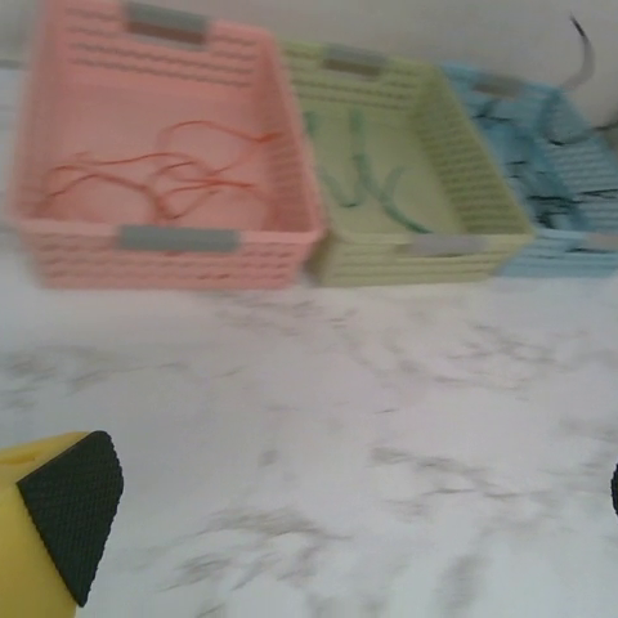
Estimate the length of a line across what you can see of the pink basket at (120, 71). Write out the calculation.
Real size ≈ 21.3 cm
Edge pixels: (17, 144), (305, 144)
Size in the image = 305 − 17 = 288 px
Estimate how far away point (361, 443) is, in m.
0.39
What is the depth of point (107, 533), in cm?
9.4
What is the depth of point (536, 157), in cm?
73.3
